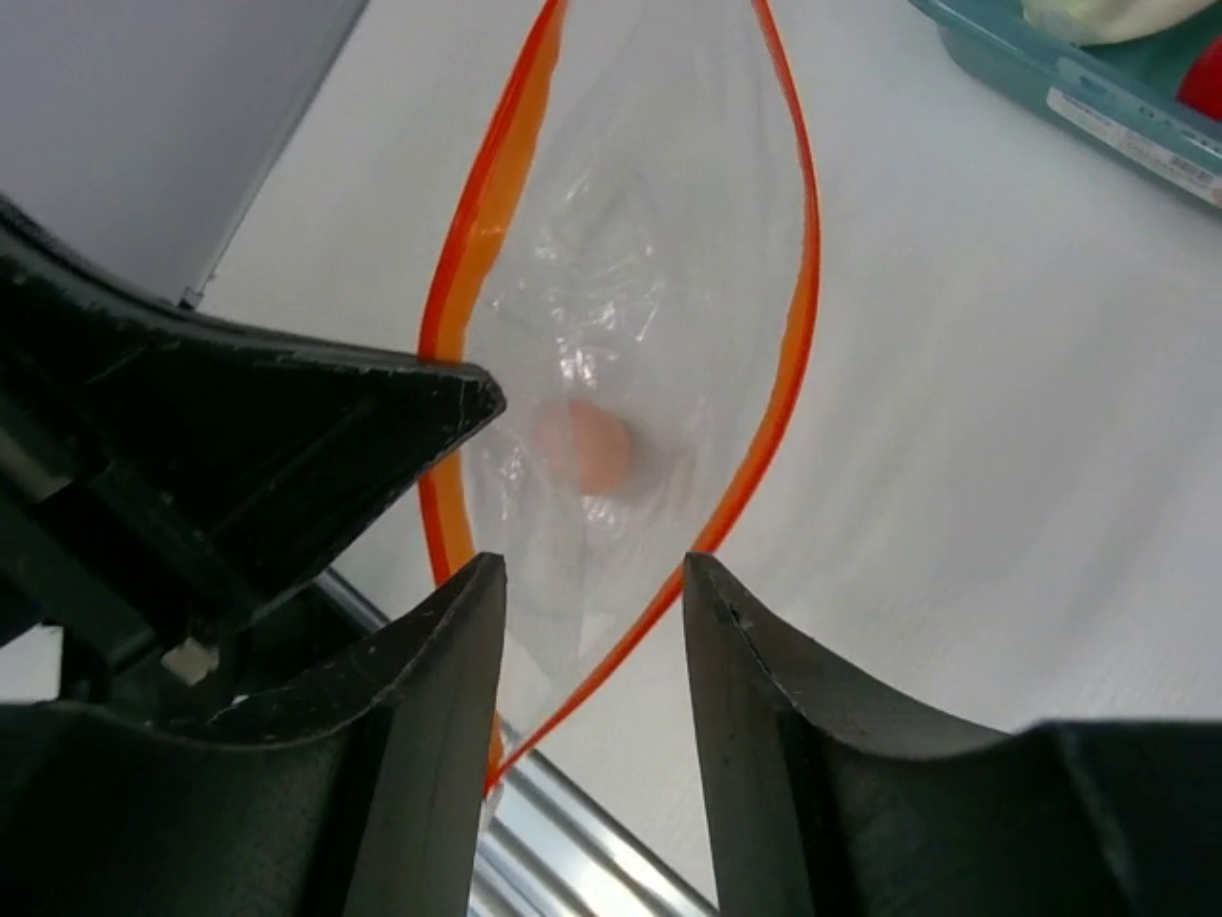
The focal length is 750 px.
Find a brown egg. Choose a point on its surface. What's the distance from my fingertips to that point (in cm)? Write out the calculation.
Where the fingertips would meet: at (591, 566), depth ≈ 14.9 cm
Brown egg: at (579, 434), depth ≈ 42.5 cm
Forward = object depth - fingertip depth = 42.5 - 14.9 = 27.6 cm
Right of the fingertips ≈ -1.4 cm
Down from the fingertips ≈ -3.7 cm
Distance = sqrt(forward^2 + right^2 + down^2) = sqrt(27.6^2 + (-1.4)^2 + (-3.7)^2) = 27.9 cm
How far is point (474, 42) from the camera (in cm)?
49.4
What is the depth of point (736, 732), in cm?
9.0
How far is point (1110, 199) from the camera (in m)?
0.350
